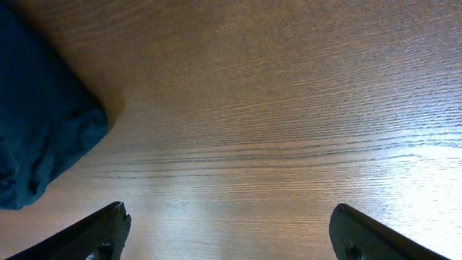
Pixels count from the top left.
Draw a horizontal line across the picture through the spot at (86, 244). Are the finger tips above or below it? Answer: above
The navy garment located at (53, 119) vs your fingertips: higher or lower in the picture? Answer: higher
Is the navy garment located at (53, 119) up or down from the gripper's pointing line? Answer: down
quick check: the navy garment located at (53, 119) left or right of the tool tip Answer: left
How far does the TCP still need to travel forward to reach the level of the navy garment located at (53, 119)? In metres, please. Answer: 0.165
